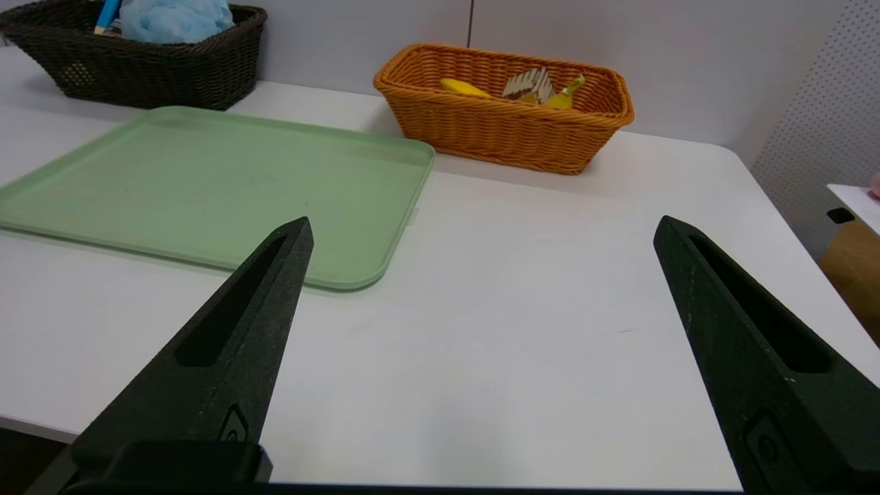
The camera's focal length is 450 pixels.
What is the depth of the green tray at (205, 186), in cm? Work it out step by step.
True size ≈ 37.8 cm
Edges: (39, 167), (409, 219)
Size in the image = √((409 − 39)² + (219 − 167)²) = 374 px
Distance = focal length × true size ÷ size in the image = 450 × 37.8 ÷ 374 = 45.5 cm
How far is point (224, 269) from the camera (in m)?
0.370
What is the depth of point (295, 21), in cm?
65.5
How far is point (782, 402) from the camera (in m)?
0.075
